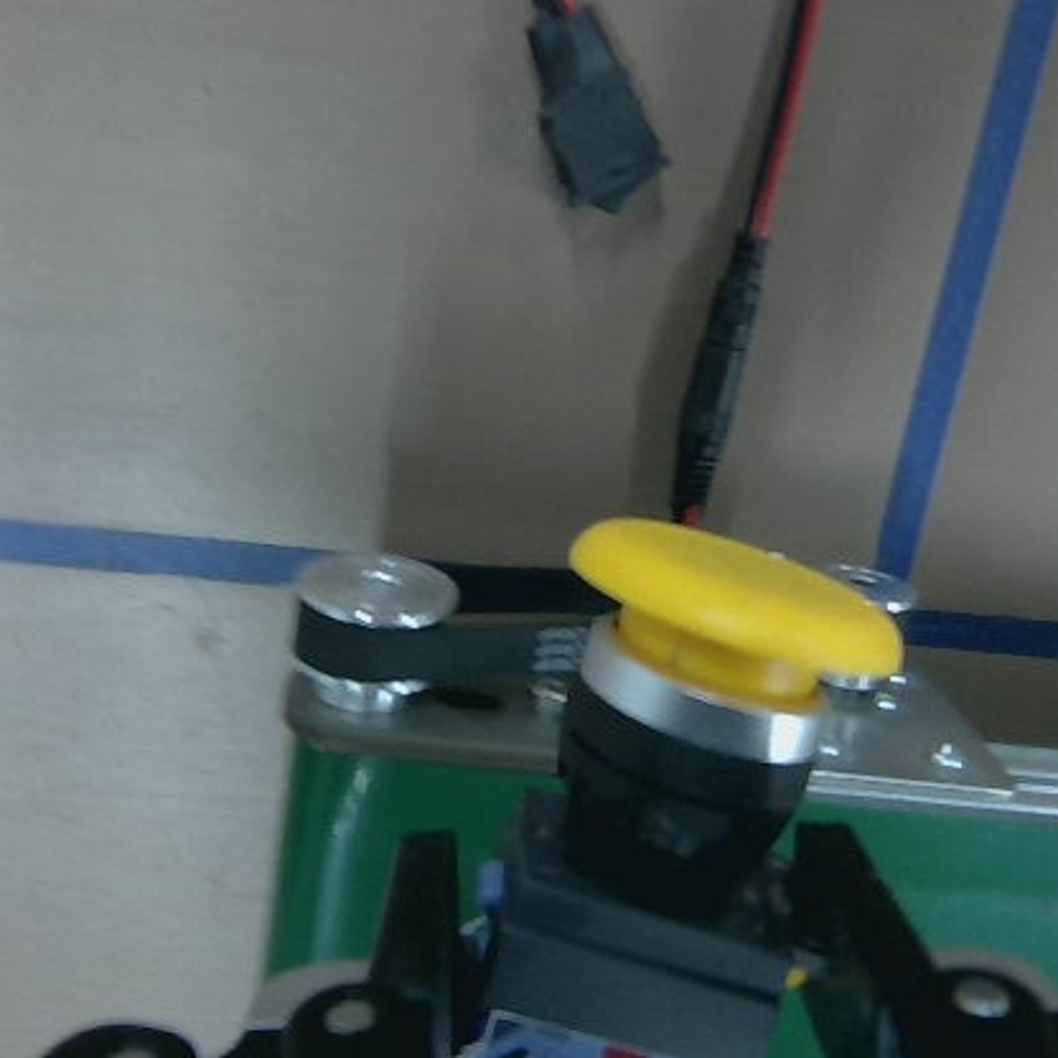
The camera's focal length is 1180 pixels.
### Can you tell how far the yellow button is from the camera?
5.6 inches

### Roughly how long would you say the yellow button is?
1.6 inches

